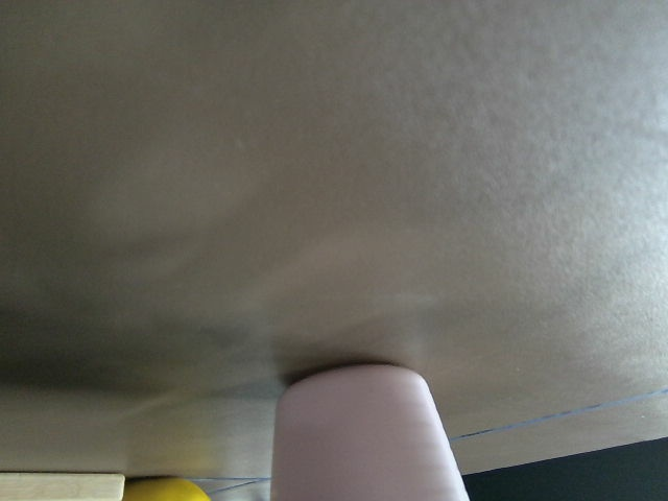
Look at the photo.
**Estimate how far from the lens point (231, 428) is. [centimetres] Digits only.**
23

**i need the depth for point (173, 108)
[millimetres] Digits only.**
62

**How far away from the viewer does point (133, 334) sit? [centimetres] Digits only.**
12

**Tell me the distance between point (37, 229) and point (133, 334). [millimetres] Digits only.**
49

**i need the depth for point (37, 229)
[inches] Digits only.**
3

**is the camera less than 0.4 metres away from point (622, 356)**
Yes.

